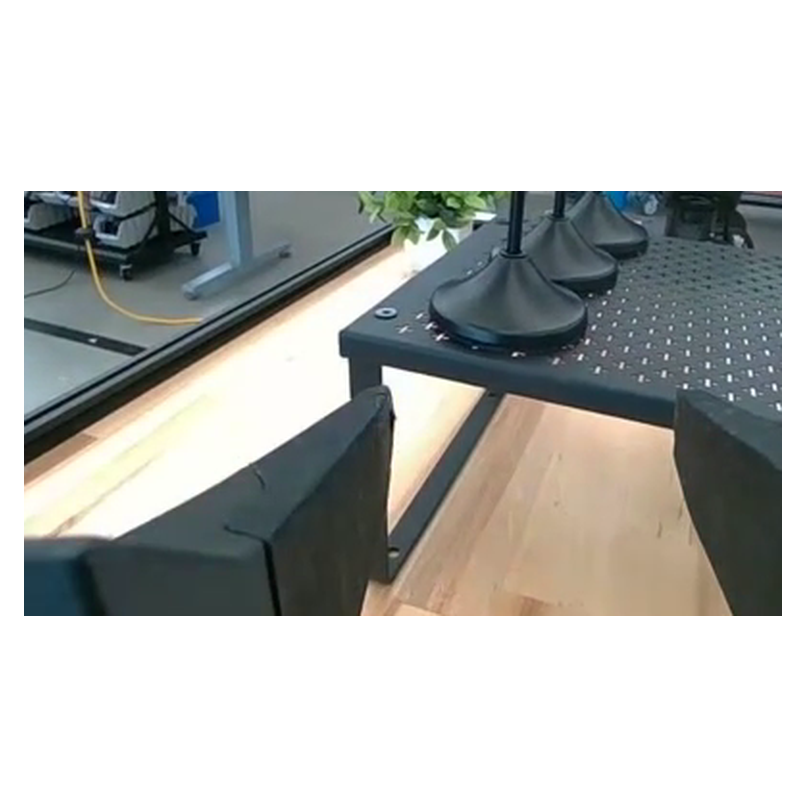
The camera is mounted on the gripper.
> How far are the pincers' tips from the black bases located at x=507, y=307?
Roughly 14.1 cm.
